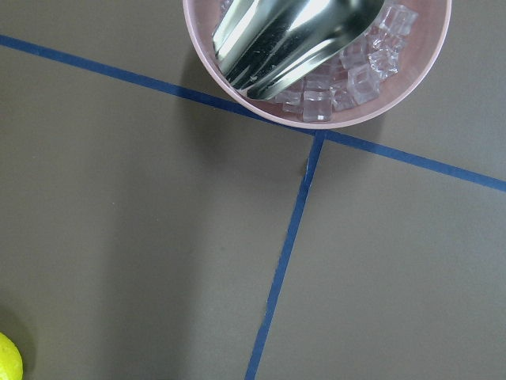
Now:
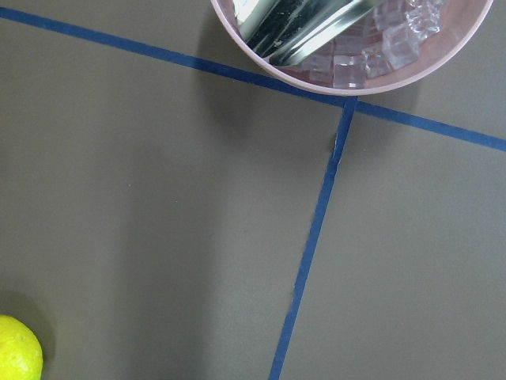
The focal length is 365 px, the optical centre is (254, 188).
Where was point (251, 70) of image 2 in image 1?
[231, 100]
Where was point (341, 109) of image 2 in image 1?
[312, 137]
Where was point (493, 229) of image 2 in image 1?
[450, 249]
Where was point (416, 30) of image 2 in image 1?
[378, 70]
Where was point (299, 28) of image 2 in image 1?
[273, 66]
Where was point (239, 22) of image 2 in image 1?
[220, 58]
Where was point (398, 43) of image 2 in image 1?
[361, 81]
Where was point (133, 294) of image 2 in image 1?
[113, 308]
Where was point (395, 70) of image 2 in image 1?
[359, 104]
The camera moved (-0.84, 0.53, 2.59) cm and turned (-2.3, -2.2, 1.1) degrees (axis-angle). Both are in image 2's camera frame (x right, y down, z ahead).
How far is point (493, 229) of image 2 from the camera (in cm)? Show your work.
In image 1: (450, 249)
Lens distortion: small
Corrected for the turn = (450, 249) rotated by (2.3, 2.2, -1.1) degrees = (468, 231)
Shift in x = 468 - 493 = -25 px
Pixels from centre = 468 - 254 = 214 px
Depth = (focal length * move right - pixels from centre * move ahead) / shift = (365 * (-0.84) - 214 * 2.59) / (-25) = (-306.6 - 554.26) / (-25) = -860.86 / (-25) = 34.4 cm
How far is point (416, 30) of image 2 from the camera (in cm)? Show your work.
In image 1: (378, 70)
Lens distortion: small
Corrected for the turn = (378, 70) rotated by (2.3, 2.2, -1.1) degrees = (393, 49)
Shift in x = 393 - 416 = -23 px
Pixels from centre = 393 - 254 = 139 px
Depth = (focal length * move right - pixels from centre * move ahead) / shift = (365 * (-0.84) - 139 * 2.59) / (-23) = (-306.6 - 360.01) / (-23) = -666.61 / (-23) = 29.0 cm
